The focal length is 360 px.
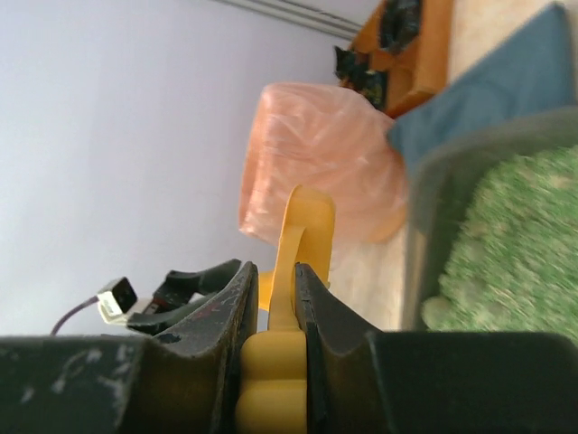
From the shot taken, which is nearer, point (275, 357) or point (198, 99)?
point (275, 357)

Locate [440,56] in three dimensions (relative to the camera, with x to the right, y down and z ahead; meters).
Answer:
(0.222, -0.239, 0.513)

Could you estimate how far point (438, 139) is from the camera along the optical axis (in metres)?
0.435

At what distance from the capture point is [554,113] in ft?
0.688

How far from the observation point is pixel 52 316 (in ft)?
2.605

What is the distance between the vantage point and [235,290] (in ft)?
0.351

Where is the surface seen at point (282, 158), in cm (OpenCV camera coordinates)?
(-0.9, -8.0, 46.4)

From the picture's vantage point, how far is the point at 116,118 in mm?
778

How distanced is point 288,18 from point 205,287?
2.148 ft

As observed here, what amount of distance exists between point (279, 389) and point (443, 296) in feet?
1.142

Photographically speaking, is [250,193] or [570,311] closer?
[570,311]

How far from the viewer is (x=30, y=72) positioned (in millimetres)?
733

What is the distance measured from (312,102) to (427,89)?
0.174 m

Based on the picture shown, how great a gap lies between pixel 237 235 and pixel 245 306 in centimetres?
77.9

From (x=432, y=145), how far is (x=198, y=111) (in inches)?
22.04

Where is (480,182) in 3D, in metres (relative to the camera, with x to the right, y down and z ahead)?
(0.203, -0.040, 0.373)

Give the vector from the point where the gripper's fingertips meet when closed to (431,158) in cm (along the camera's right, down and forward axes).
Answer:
(13.6, -7.7, 17.9)

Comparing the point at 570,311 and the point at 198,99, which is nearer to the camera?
the point at 570,311

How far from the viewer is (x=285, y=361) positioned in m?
0.081

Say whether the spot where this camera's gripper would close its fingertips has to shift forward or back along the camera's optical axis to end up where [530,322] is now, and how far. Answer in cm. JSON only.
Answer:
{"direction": "forward", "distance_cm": 14.1}

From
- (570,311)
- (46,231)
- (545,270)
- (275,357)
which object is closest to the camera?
(275,357)

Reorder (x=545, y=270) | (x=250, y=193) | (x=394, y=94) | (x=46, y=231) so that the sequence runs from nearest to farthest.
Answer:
(x=545, y=270)
(x=394, y=94)
(x=250, y=193)
(x=46, y=231)

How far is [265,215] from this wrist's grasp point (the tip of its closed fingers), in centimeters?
34.3

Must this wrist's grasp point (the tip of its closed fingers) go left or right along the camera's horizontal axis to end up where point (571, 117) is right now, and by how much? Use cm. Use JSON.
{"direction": "right", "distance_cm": 16.6}

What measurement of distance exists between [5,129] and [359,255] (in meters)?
0.780

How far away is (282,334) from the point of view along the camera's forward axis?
0.085 meters

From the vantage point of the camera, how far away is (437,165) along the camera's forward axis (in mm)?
341
